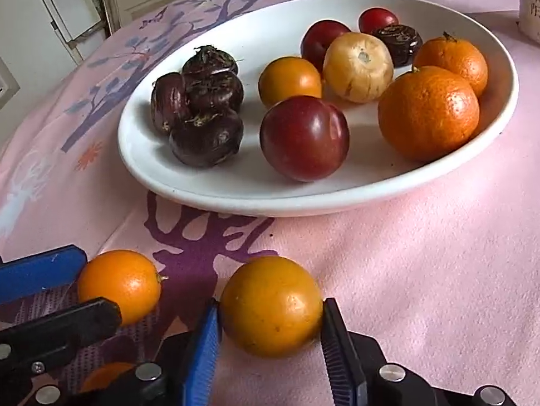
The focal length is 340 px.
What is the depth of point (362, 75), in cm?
17.2
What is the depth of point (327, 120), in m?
0.139
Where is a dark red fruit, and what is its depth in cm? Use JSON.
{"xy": [304, 134], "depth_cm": 13.9}
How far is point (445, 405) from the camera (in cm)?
6.9
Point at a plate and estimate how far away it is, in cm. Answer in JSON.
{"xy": [243, 184], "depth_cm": 17.4}
